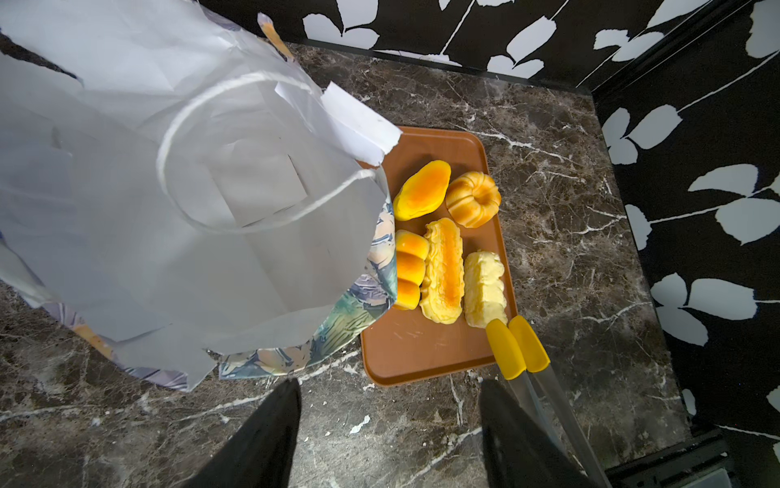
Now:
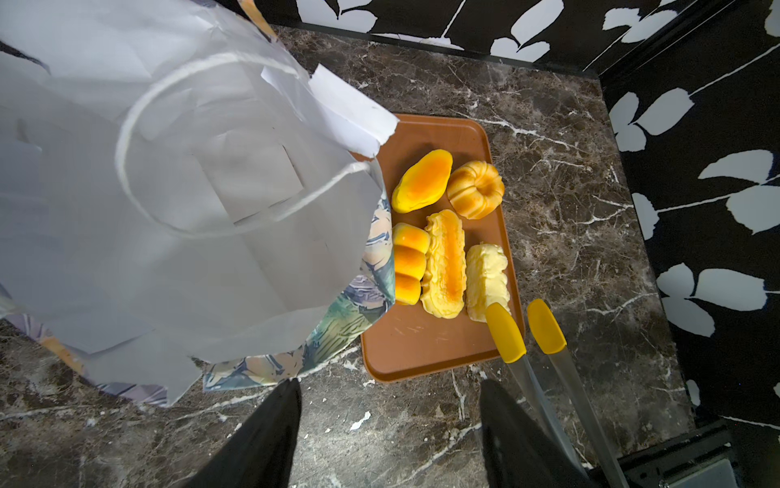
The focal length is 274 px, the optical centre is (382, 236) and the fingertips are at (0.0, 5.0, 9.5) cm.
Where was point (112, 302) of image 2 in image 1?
[132, 298]
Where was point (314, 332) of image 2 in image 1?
[321, 327]
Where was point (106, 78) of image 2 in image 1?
[132, 91]
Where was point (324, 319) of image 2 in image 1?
[330, 315]
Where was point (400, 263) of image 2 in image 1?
[401, 268]
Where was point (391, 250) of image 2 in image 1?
[393, 251]
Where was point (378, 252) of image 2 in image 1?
[382, 252]
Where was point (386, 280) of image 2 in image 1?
[389, 278]
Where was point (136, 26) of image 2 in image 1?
[163, 45]
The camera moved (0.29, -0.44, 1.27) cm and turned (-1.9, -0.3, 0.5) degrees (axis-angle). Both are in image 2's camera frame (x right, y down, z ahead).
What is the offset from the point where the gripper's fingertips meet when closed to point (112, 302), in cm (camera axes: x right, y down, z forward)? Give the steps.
In image 1: (132, 298)
Lens distortion: small
Without the rotation = (132, 298) rotated by (1.9, 0.3, -0.5) degrees = (137, 290)
Parallax in x = 137 - 112 = 25 px
Pixels from centre = 137 - 382 = -245 px
Depth = (focal length * move right - pixels from centre * move ahead) / parallax = (274 * 0.29 - (-245) * 1.27) / 25 = (79.46 - (-311.15)) / 25 = 390.61 / 25 = 15.6 cm
Right of the camera: about -15.4 cm
Down from the camera: about 3.6 cm
Offset = (right, down, depth) - fingertips = (-15.4, 3.6, 15.6) - (0.0, 5.0, 9.5) = (-15.4, -1.4, 6.1) cm
Between the fingers? no
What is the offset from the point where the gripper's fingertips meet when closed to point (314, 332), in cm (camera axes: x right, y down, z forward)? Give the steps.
In image 1: (321, 327)
Lens distortion: small, but non-square pixels can throw off triangulation
Estimated depth: about 16.3 cm
Right of the camera: about -4.0 cm
Down from the camera: about 5.3 cm
Offset = (right, down, depth) - fingertips = (-4.0, 5.3, 16.3) - (0.0, 5.0, 9.5) = (-4.0, 0.3, 6.8) cm
Between the fingers? no
